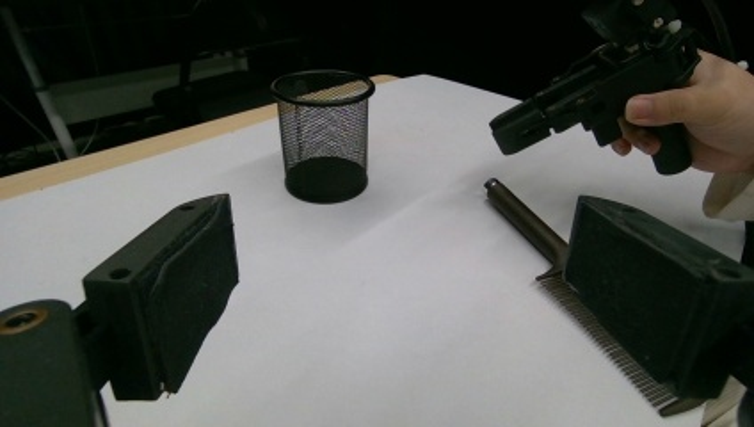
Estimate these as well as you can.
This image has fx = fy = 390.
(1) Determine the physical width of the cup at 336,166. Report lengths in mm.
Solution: 75 mm.
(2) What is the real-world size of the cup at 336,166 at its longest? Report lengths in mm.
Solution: 127 mm.
